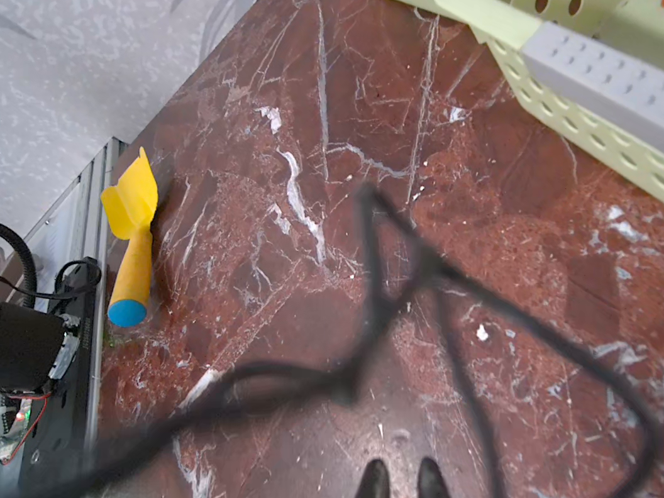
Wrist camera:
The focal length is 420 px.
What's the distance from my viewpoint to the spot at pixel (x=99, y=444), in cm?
35.2 cm.

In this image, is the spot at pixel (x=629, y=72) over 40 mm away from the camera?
Yes

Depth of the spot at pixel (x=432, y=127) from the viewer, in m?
It's about 0.249 m away.

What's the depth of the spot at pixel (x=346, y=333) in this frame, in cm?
It's roughly 23.3 cm from the lens.

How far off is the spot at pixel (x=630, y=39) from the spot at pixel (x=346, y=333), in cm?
roughly 19.7 cm

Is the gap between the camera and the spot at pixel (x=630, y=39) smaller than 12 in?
Yes

